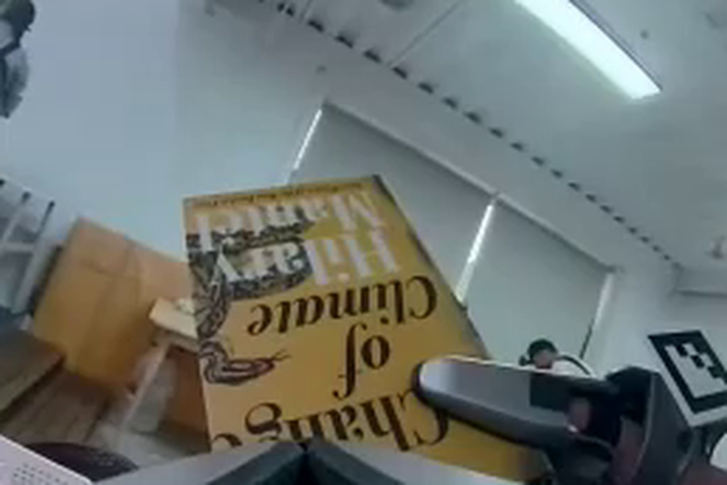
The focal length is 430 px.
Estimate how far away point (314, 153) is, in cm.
326.0
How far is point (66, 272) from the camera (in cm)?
255.9
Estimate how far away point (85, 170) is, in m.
2.703
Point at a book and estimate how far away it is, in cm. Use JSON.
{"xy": [314, 345], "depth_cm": 23.9}
